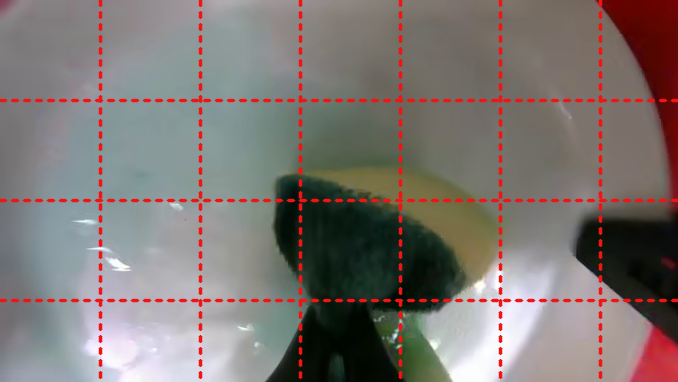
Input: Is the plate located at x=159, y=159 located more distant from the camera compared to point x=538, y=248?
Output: No.
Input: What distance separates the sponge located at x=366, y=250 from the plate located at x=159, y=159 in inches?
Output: 2
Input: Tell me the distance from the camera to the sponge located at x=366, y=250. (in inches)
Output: 4
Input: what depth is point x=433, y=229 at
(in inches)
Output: 4
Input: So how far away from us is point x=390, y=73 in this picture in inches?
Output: 4
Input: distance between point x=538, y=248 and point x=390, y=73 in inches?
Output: 3
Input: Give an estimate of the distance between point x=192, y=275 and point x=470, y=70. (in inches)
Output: 4
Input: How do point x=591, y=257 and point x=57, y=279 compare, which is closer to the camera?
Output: point x=57, y=279
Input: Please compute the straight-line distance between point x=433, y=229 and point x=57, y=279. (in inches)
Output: 4
